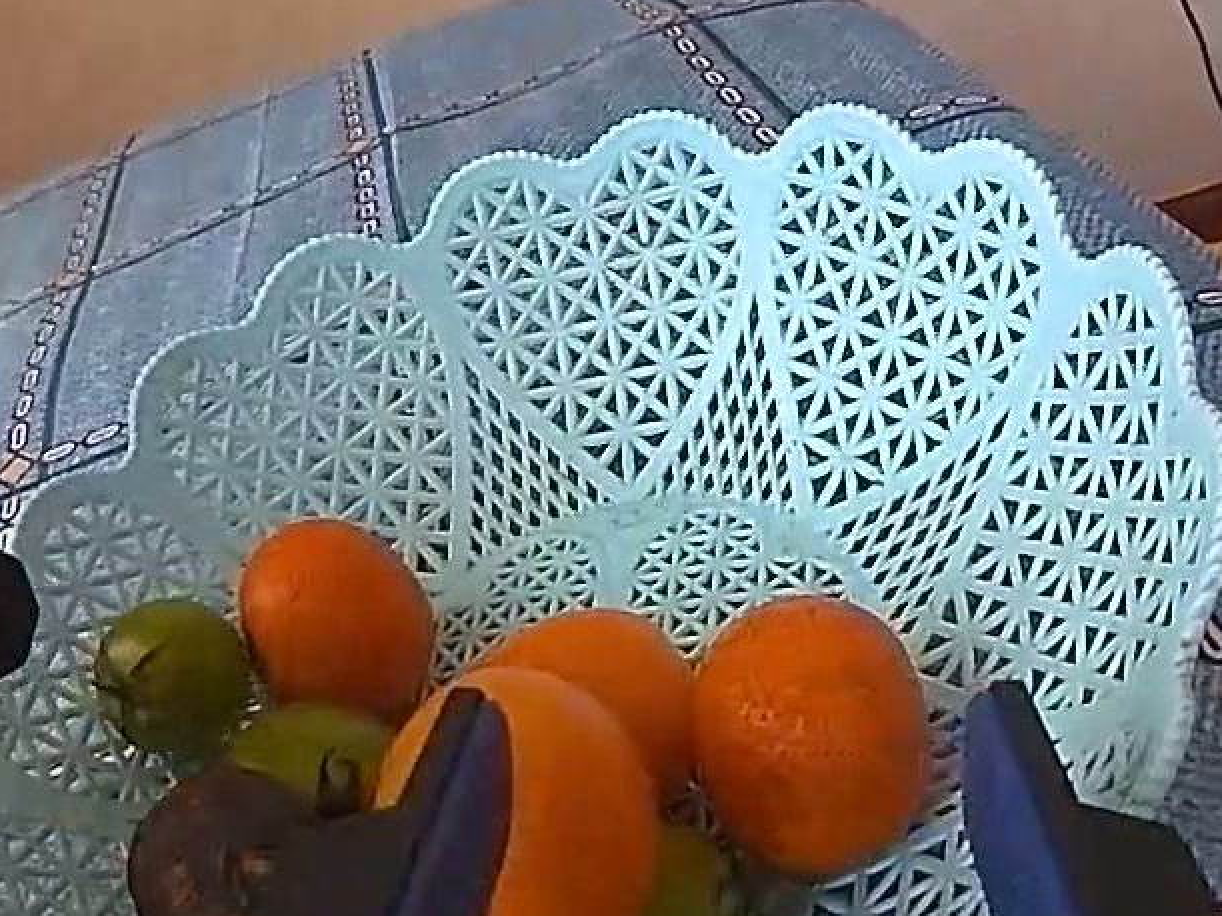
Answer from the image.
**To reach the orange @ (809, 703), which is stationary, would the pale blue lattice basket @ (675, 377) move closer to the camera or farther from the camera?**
closer

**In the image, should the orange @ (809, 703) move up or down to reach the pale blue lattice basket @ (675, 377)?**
up

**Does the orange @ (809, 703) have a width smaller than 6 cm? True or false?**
true

